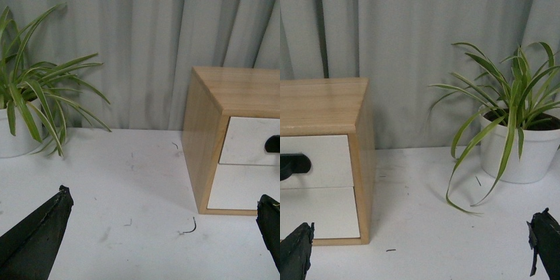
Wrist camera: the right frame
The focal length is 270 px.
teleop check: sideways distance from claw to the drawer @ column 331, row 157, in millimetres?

83 mm left.

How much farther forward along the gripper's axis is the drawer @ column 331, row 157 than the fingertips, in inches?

9.0 in.

